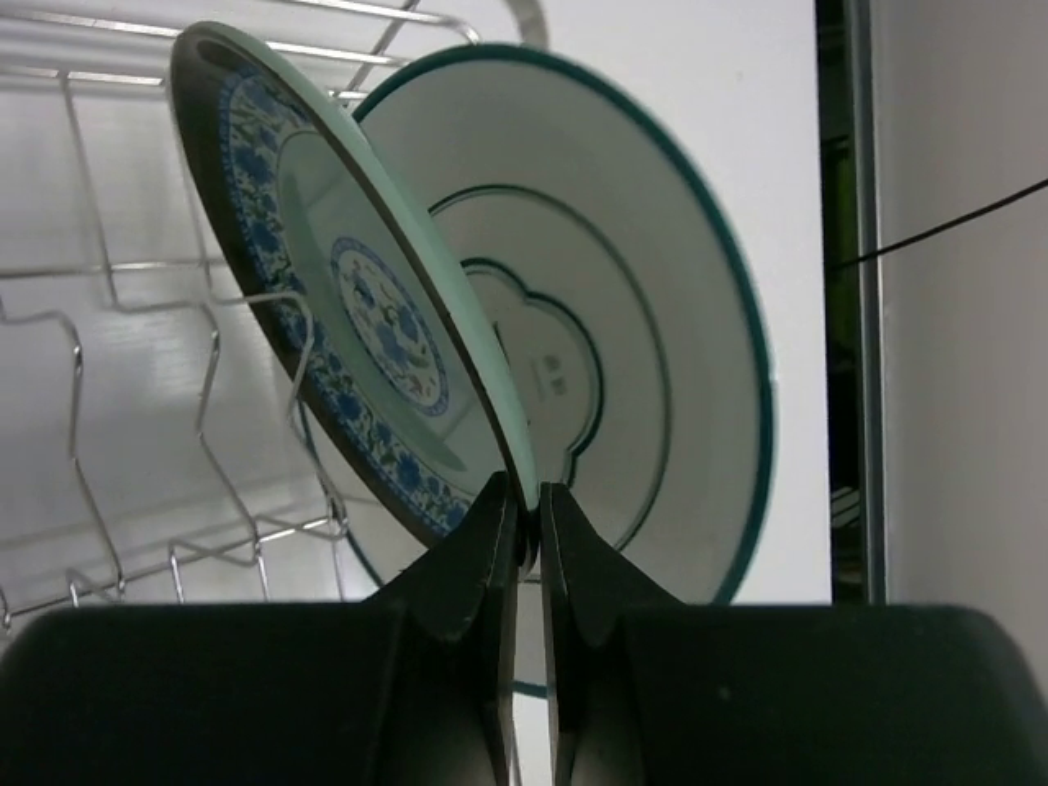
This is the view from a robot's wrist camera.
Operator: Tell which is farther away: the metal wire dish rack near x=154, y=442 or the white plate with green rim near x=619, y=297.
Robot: The metal wire dish rack.
